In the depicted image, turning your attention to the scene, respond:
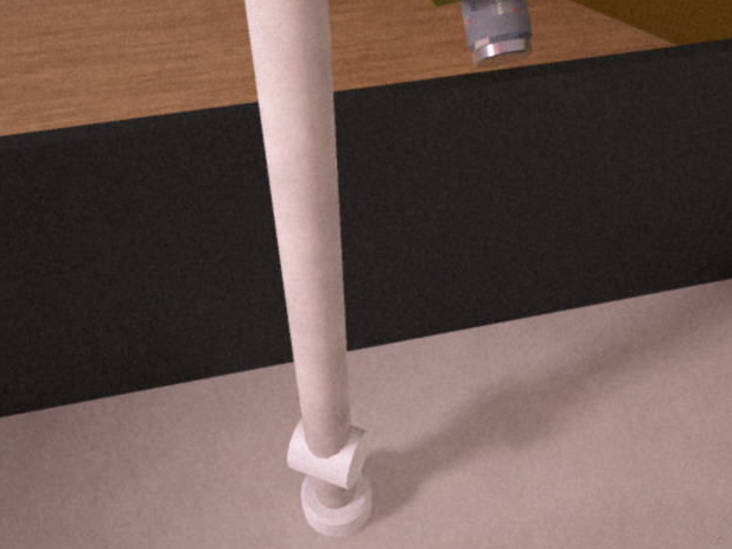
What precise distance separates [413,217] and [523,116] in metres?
0.145

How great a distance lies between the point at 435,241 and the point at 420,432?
209 millimetres

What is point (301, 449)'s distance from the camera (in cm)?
59.5

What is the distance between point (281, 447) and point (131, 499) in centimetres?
15.7

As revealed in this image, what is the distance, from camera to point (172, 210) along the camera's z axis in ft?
2.040

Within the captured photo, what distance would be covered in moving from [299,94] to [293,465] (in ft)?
1.192

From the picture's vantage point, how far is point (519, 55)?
0.719 m

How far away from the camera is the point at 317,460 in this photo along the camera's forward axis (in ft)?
1.942

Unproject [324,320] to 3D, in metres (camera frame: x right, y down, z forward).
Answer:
(-0.028, 0.031, 0.469)

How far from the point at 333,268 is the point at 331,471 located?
0.224 metres

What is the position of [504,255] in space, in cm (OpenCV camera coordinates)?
(15.3, -2.1, 75.6)

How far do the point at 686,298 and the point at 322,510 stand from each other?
526mm

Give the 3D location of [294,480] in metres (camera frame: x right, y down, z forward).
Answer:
(-0.073, 0.213, 0.719)

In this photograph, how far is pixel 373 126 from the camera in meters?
0.597

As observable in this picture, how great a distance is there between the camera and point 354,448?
0.587 m

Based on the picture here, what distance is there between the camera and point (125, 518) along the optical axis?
27.58 inches

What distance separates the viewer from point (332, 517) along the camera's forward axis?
2.148ft

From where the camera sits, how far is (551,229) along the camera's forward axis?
739mm
